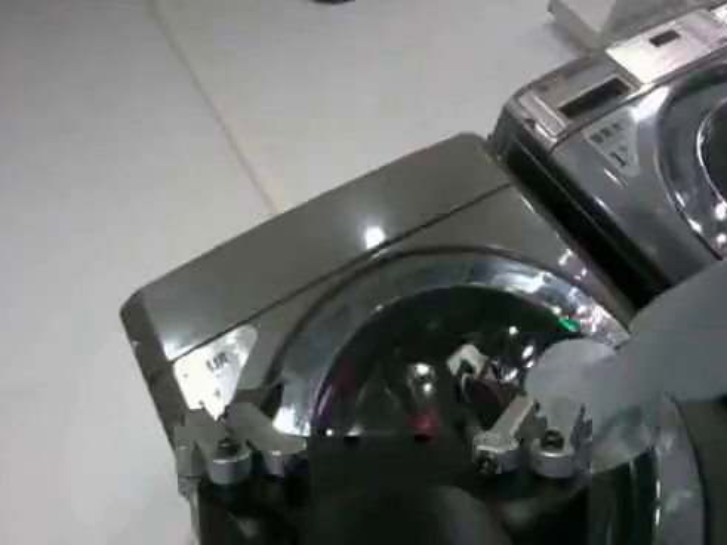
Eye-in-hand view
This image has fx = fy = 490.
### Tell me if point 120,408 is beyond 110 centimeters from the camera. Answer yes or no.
Yes

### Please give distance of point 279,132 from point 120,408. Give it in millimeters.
My estimate is 1126 millimeters.

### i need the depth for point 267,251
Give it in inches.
30.3 inches, roughly.

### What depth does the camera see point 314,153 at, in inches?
73.0 inches from the camera.

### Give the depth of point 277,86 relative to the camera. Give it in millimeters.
About 2014 millimeters.

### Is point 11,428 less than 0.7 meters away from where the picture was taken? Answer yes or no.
No

